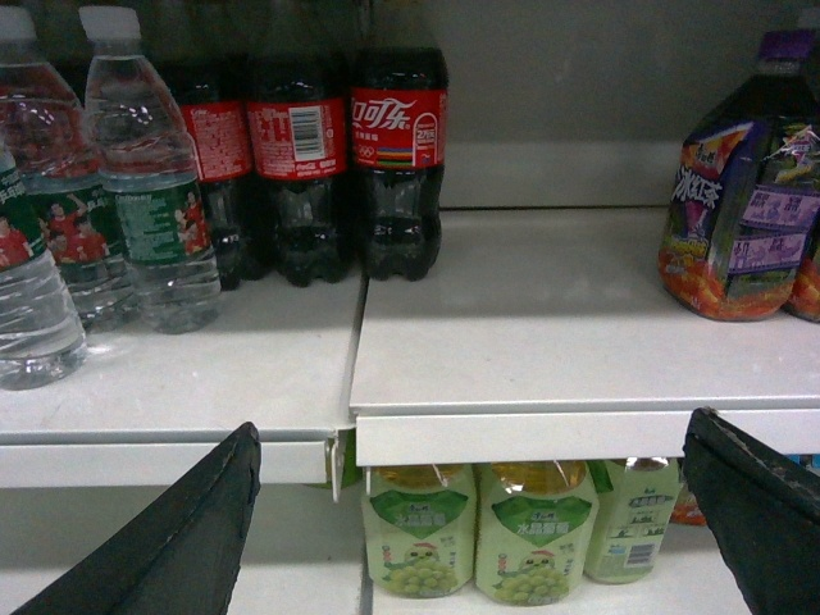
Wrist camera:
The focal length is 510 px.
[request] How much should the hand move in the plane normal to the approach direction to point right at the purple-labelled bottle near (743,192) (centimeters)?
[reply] Right by 21.4 centimetres, then down by 3.3 centimetres.
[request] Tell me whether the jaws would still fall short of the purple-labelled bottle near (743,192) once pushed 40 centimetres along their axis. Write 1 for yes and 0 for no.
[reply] 0
